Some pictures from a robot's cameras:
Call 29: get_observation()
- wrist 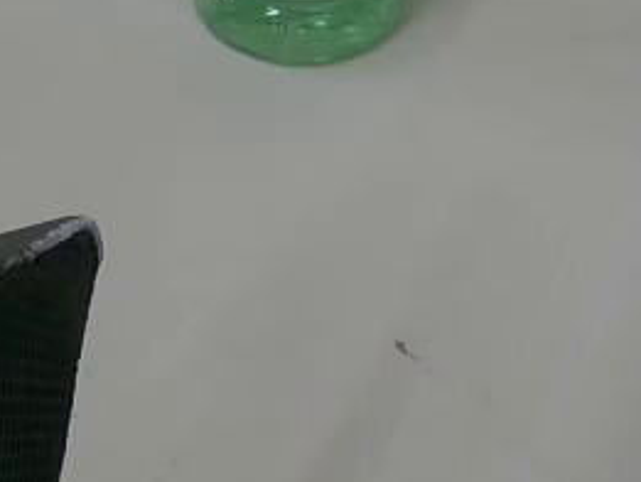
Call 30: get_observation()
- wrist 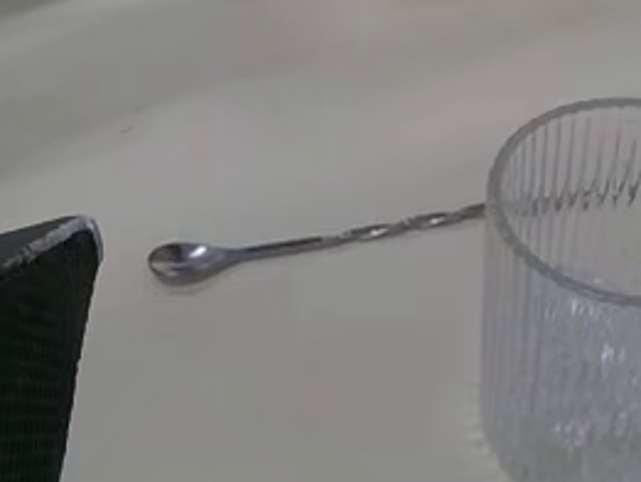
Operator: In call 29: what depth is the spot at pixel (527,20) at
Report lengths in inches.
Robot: 10.9 inches.
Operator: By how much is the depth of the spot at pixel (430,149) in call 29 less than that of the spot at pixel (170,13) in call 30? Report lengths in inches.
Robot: 7.9 inches.
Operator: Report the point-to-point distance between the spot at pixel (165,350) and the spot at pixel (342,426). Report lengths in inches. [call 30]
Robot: 2.5 inches.
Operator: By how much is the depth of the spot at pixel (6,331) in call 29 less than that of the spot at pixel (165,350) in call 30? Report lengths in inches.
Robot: 9.3 inches.
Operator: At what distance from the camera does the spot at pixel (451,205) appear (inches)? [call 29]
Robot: 9.0 inches.
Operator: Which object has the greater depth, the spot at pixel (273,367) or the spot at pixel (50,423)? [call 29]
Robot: The spot at pixel (273,367).
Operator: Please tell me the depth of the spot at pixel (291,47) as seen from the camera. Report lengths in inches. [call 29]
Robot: 10.1 inches.
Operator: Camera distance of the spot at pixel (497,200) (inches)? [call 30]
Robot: 8.8 inches.
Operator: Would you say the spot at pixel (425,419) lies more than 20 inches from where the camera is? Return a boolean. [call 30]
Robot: False
